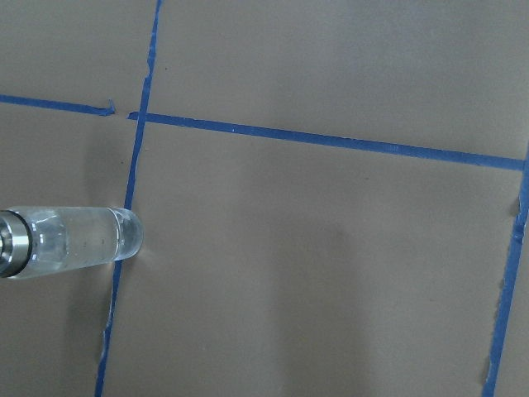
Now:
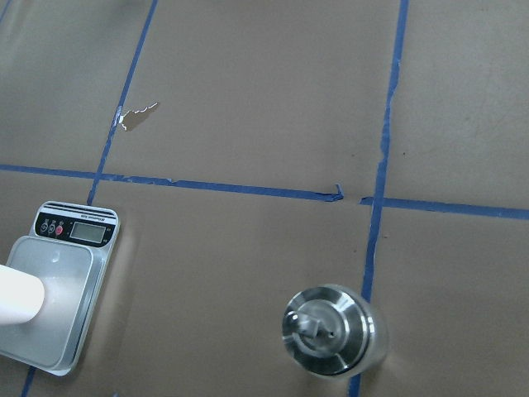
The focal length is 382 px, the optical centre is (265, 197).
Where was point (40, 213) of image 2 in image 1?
out of view
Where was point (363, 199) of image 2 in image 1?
[130, 114]
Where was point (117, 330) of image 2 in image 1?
out of view
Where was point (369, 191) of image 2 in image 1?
[136, 106]
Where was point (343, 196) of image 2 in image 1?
[114, 111]
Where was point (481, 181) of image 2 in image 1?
[224, 99]
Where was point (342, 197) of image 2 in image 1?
[113, 111]
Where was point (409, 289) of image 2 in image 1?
[161, 195]
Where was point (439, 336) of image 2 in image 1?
[179, 233]
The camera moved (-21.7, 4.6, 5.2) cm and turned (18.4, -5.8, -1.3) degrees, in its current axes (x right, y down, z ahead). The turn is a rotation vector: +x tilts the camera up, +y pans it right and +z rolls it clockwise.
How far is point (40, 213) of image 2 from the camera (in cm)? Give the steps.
Match in image 1: out of view, so can't triangulate
Depth by eye: about 53.9 cm
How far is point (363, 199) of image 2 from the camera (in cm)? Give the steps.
Match in image 1: (130, 114)
Lens distortion: small
With the camera's turn undone = (130, 114) rotated by (-18.4, 5.8, 1.3) degrees = (175, 236)
Disparity in x = 175 - 363 = -188 px
Pixels from centre = 175 - 265 = -90 px
Depth = (focal length * move right - pixels from centre * move ahead) / disparity = (382 * (-21.7) - (-90) * 5.2) / (-188) = (-8289.4 - (-468)) / (-188) = -7821.4 / (-188) = 41.6 cm
